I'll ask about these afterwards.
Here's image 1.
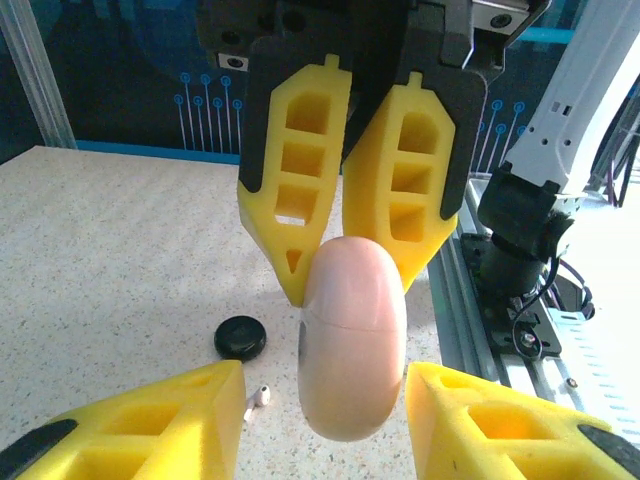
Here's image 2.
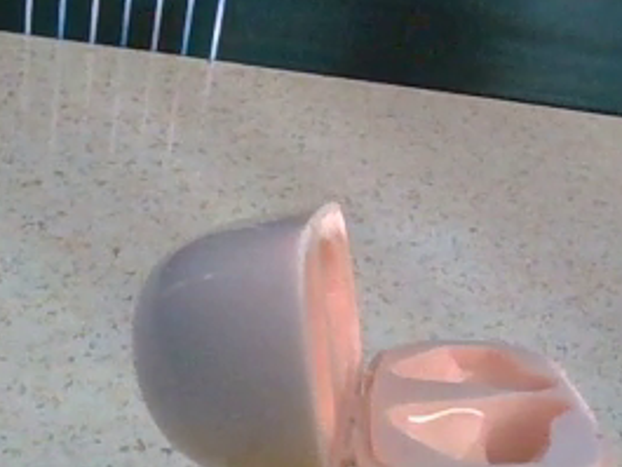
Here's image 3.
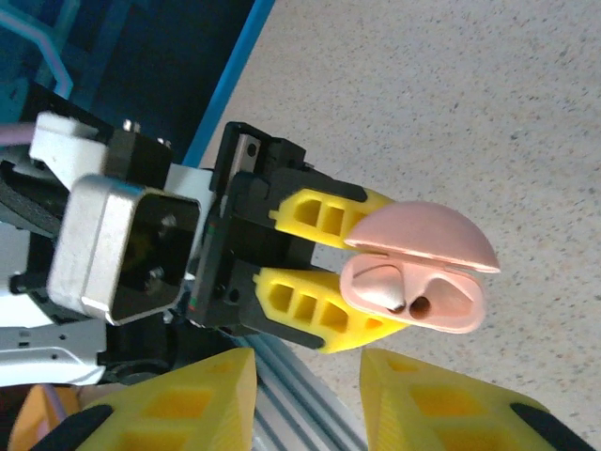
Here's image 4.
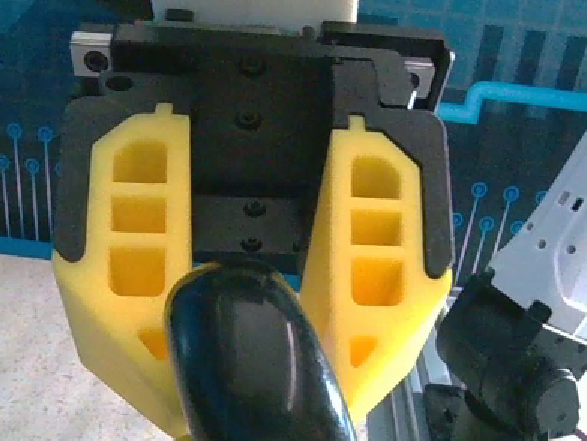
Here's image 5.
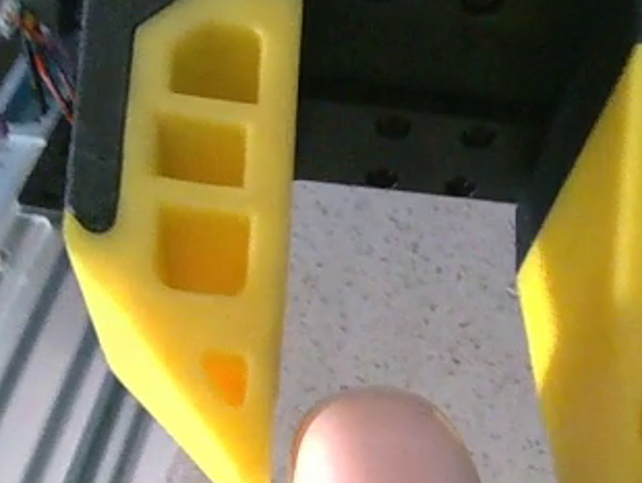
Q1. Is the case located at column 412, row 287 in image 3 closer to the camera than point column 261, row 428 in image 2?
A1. no

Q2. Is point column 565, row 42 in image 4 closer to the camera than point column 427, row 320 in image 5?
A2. no

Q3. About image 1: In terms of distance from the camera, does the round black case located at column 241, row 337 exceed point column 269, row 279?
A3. no

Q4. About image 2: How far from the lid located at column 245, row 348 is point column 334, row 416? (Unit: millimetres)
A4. 9

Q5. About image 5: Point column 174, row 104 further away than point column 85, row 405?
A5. no

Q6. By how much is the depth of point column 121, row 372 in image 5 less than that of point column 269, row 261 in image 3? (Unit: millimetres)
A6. 81

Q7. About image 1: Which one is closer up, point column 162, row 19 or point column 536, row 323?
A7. point column 536, row 323

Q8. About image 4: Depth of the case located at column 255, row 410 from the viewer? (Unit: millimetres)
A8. 64

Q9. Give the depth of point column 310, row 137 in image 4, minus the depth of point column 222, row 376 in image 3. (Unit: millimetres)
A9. 82

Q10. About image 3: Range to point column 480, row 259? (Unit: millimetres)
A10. 106

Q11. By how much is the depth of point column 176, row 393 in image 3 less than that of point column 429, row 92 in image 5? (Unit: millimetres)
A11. 73

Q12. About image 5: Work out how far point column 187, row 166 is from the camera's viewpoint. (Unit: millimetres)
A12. 104

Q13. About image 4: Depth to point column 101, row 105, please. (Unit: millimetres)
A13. 126

